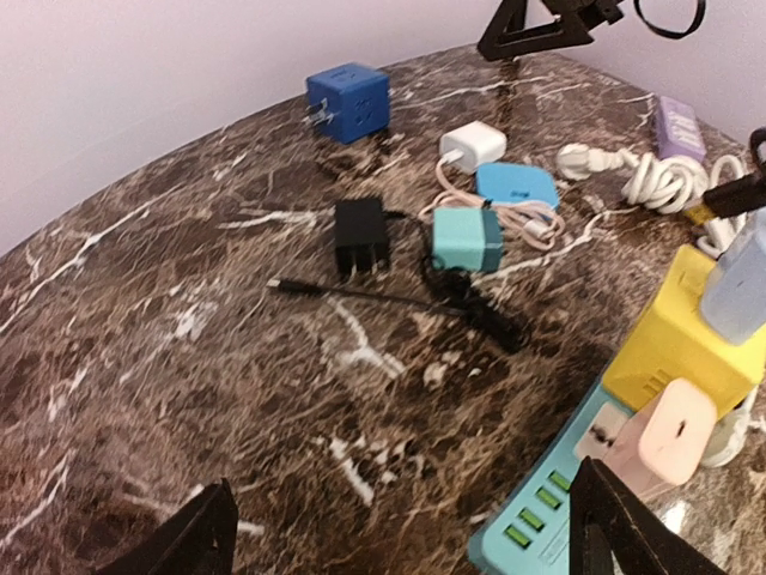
To swap the yellow square plastic block at (672, 344) and the plug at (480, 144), which way should someone at the camera slide the plug, right or left?
Answer:
right
Would 'it's to the right of the plug' be a correct hint for locating the yellow square plastic block at (672, 344) in this photo?
Answer:
yes
If a photographer sorted just the yellow square plastic block at (672, 344) and the plug into near and far layers, would the plug go in the background or the foreground?
Answer:
the background
A graduated filter darkens the photo progressively toward its bottom edge. Which of the plug or the yellow square plastic block at (672, 344) gets darkened more?
Answer:
the yellow square plastic block
